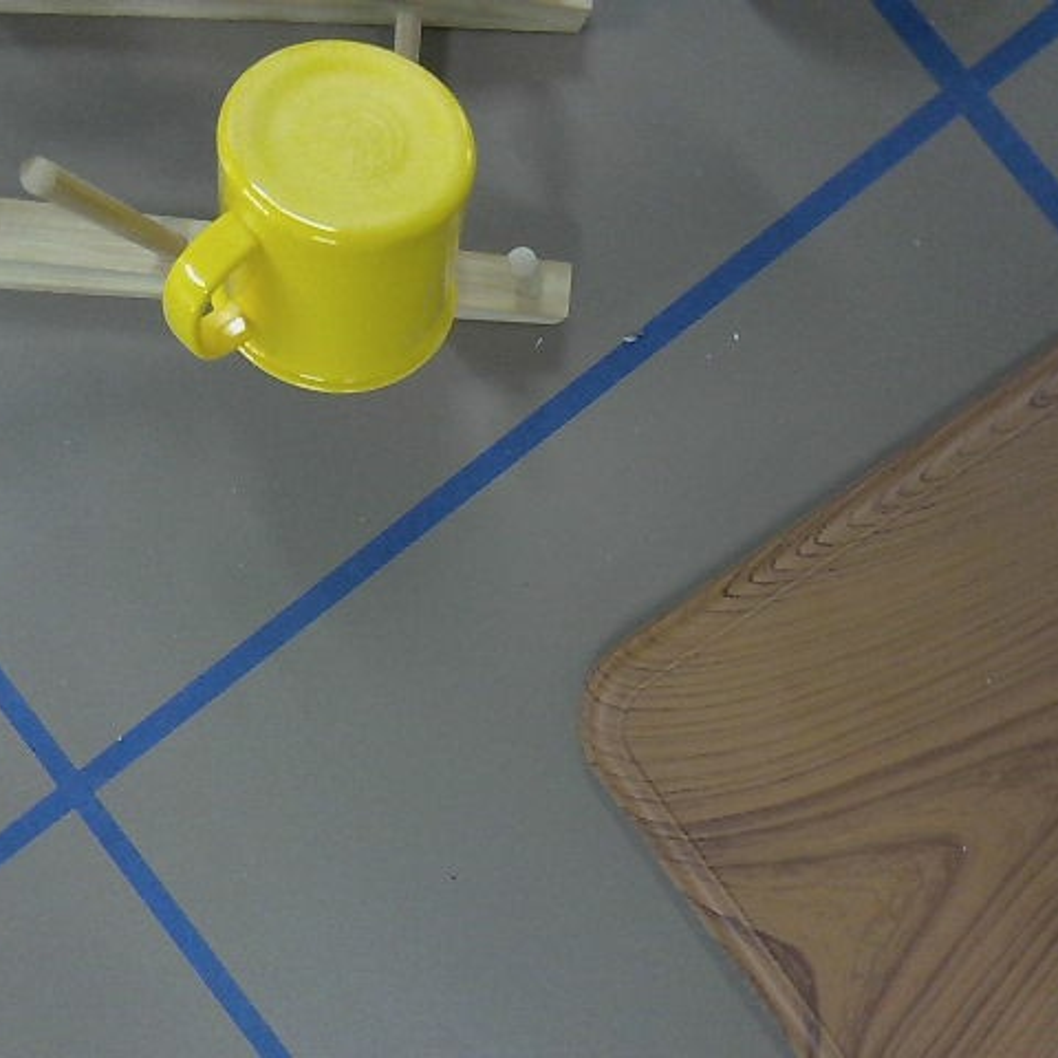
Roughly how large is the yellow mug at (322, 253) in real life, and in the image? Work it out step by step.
Real size ≈ 9.4 cm
Endpoints: (287, 379), (381, 49)
Size in the image = sqrt((381 - 287)^2 + (379 - 49)^2) = 343 px
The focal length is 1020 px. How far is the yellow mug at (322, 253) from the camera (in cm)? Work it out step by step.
Depth = focal length * real size / size in the image = 1020 * 9.4 / 343 = 28.0 cm
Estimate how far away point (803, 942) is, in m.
0.347
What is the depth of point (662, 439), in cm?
35.8
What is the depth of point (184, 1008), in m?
0.388
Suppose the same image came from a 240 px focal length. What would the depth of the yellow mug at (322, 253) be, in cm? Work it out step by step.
Depth = focal length * real size / size in the image = 240 * 9.4 / 343 = 6.6 cm
